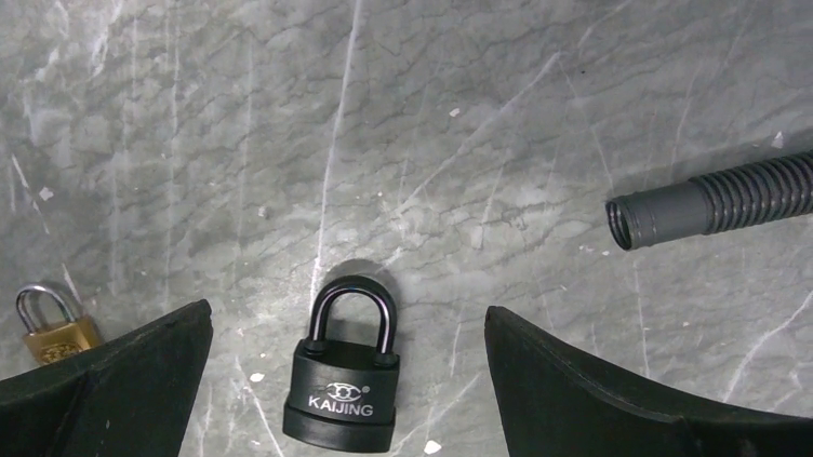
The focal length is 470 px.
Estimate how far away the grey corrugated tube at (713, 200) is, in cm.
19.1
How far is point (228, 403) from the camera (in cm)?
26.8
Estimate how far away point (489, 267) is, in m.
0.23
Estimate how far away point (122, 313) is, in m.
0.25
